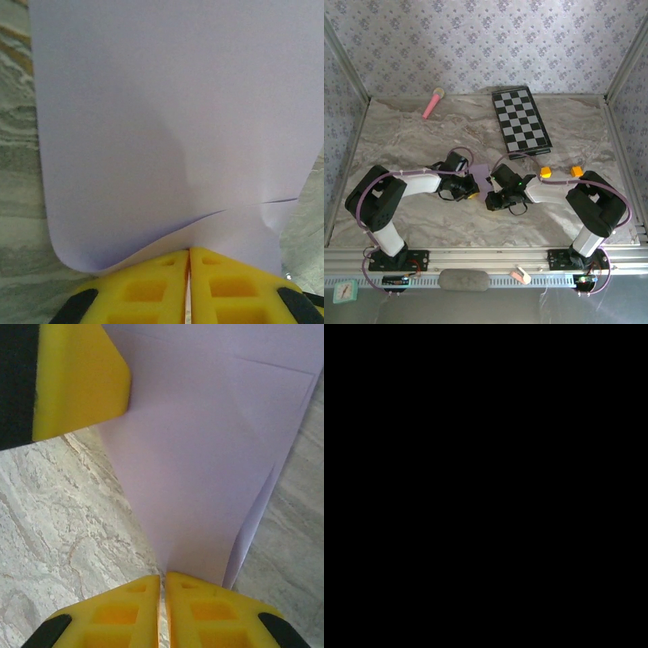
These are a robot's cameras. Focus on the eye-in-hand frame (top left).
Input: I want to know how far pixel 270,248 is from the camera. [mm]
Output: approx. 127 millimeters
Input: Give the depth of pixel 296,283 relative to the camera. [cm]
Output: approx. 18 centimeters
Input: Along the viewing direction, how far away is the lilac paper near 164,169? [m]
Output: approx. 0.07 meters
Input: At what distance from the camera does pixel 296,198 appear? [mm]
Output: approx. 120 millimeters
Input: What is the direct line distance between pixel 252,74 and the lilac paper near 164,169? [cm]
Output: approx. 4 centimeters
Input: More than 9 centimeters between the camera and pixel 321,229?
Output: yes
